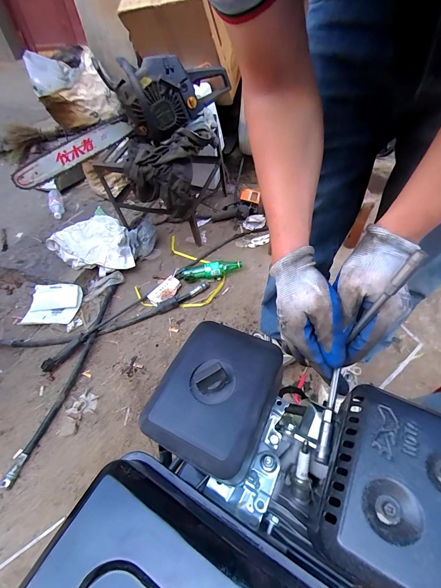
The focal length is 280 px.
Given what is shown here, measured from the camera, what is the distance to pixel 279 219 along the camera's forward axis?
1.085ft

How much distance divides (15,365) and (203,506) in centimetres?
111.3

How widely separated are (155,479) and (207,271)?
85.6cm

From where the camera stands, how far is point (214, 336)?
28.0 centimetres

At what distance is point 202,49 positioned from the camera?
937 mm

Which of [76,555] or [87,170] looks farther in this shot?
[87,170]

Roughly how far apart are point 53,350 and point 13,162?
1610mm

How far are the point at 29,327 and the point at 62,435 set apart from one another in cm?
51.8

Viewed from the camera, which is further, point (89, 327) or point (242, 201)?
point (242, 201)

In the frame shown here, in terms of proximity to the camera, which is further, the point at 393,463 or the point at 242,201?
the point at 242,201

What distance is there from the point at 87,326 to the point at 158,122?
770 mm

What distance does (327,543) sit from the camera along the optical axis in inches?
7.14

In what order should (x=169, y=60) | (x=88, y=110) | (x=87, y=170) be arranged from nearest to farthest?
1. (x=169, y=60)
2. (x=88, y=110)
3. (x=87, y=170)

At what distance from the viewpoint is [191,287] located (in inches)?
42.89

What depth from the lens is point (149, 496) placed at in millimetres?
205

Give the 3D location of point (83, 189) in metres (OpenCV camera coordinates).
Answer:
(-0.783, -0.596, 1.579)

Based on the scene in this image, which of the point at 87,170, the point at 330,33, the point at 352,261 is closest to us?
the point at 352,261

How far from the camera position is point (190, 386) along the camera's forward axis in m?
0.246

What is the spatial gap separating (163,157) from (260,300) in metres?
0.580

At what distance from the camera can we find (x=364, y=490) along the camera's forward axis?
0.190 m

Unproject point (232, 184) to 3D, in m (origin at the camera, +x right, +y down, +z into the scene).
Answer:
(0.058, -0.528, 1.337)

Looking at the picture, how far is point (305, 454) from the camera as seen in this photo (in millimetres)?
288

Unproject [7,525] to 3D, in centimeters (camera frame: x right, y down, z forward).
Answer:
(-54.9, 59.7, 71.4)
